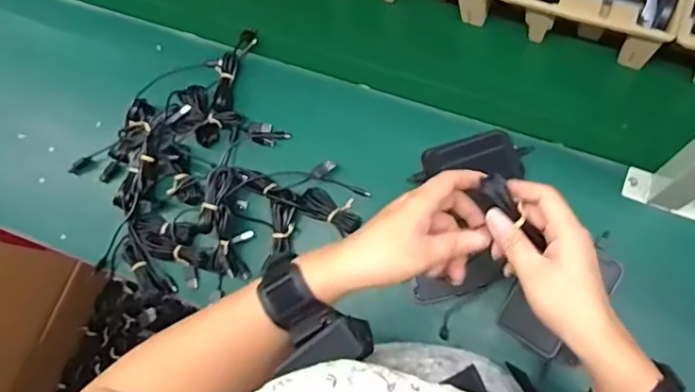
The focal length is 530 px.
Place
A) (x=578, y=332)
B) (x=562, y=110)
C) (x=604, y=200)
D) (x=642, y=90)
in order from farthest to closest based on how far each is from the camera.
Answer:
(x=562, y=110) > (x=642, y=90) > (x=604, y=200) > (x=578, y=332)

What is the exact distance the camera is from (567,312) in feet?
1.15

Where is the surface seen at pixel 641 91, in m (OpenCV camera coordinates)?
(0.430, -0.153, 0.716)

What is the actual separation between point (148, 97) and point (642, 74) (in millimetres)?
709

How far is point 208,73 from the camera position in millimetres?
807

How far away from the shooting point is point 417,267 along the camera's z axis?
1.268ft

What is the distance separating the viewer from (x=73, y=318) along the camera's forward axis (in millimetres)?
1128

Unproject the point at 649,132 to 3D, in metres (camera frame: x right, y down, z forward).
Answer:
(0.448, -0.093, 0.728)

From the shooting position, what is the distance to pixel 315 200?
71.7 cm

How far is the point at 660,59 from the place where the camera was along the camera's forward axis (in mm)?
682

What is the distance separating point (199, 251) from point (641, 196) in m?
0.56

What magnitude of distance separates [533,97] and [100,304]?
93.0cm

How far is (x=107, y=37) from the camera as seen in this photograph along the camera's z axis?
33.24 inches

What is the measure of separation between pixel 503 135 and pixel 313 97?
1.019 ft

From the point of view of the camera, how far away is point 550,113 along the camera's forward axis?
31.54 inches

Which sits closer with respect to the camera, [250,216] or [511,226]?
[511,226]

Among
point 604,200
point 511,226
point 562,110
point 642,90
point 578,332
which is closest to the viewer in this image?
point 578,332

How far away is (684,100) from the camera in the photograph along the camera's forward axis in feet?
2.23

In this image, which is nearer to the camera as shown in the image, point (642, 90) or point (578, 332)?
point (578, 332)

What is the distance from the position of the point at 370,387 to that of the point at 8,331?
37.75 inches

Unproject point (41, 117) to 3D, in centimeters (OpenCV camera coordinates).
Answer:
(-43.9, -11.7, 85.8)

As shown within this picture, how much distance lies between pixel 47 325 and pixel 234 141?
23.12 inches

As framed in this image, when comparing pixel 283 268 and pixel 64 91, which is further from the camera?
pixel 64 91
